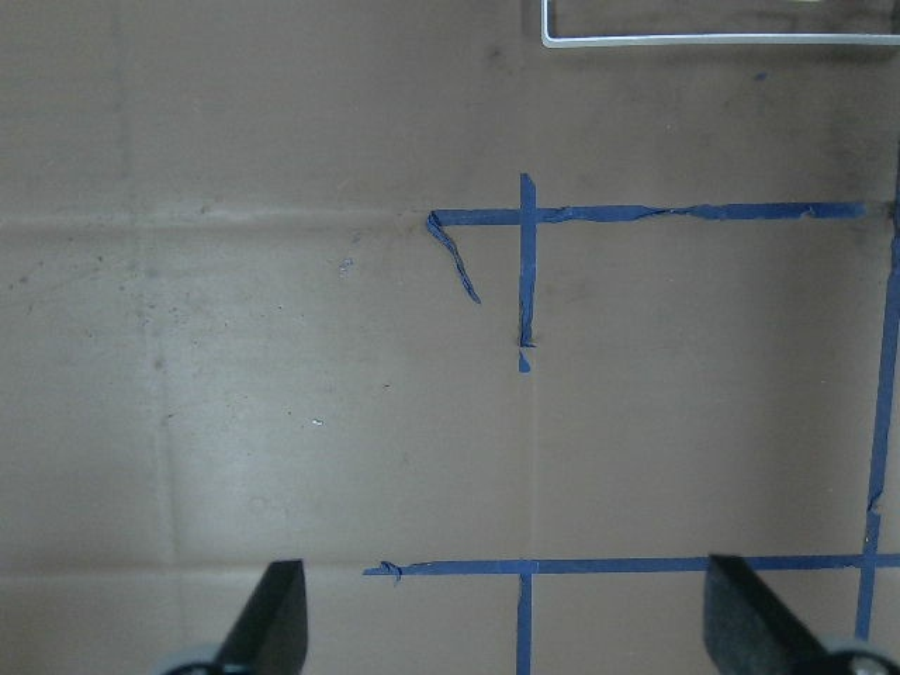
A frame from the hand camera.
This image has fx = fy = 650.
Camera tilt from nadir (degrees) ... 9 degrees
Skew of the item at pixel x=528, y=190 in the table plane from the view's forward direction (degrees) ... 4 degrees
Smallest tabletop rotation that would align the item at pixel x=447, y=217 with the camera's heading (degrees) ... 86 degrees
